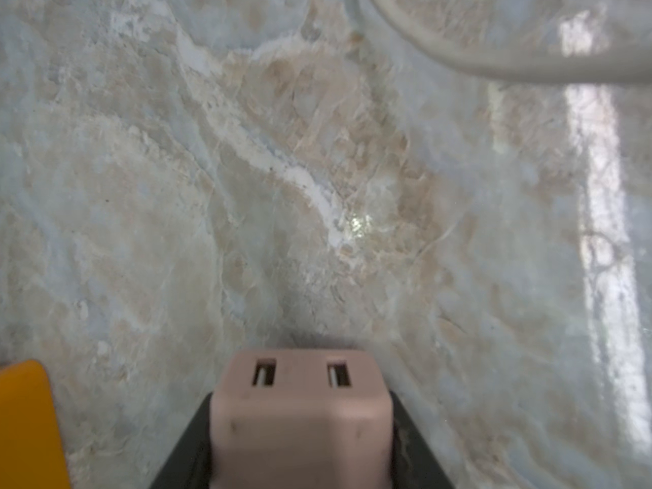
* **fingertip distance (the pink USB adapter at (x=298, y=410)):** 2.7 centimetres.
